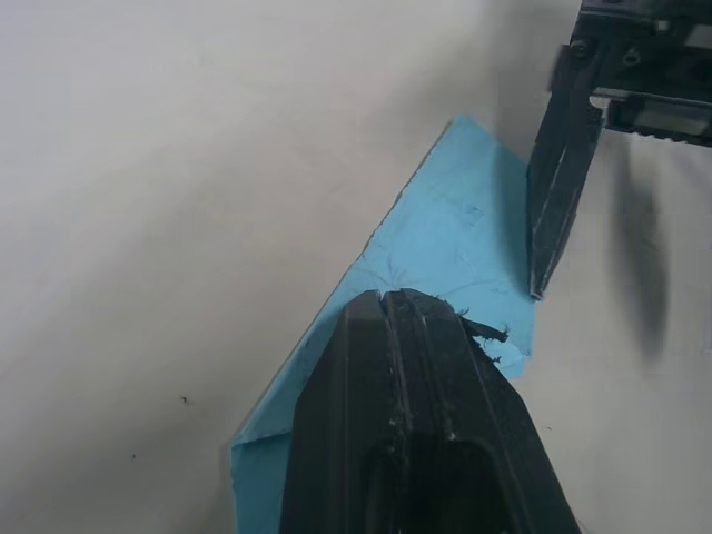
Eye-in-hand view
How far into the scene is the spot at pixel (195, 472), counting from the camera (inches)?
Maybe 3.1 in.

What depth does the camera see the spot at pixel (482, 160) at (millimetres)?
Close to 140 mm.

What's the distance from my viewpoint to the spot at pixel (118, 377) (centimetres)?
Depth: 8.2 cm.

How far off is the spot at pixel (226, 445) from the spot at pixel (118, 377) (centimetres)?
I get 2.4 cm.

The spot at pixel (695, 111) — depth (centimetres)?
I'd estimate 12.0 cm.

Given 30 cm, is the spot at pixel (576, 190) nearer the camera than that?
Yes

